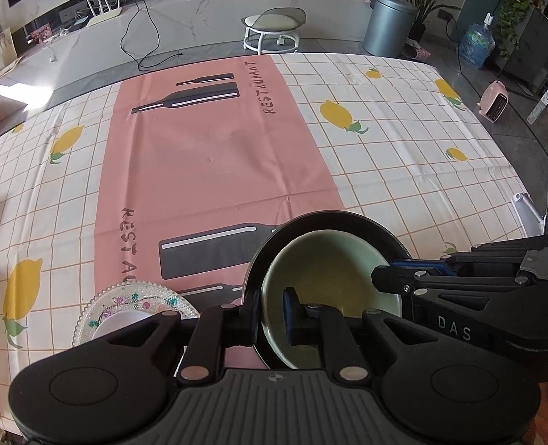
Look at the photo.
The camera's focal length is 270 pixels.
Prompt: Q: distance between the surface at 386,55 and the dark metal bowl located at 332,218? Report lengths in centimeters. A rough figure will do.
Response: 160

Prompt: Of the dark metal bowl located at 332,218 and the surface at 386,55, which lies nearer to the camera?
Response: dark metal bowl located at 332,218

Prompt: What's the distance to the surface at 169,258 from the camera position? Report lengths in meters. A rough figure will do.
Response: 0.26

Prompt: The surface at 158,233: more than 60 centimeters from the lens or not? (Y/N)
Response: N

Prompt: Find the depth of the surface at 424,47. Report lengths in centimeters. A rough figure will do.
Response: 151

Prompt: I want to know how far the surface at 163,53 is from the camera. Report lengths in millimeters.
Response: 1187

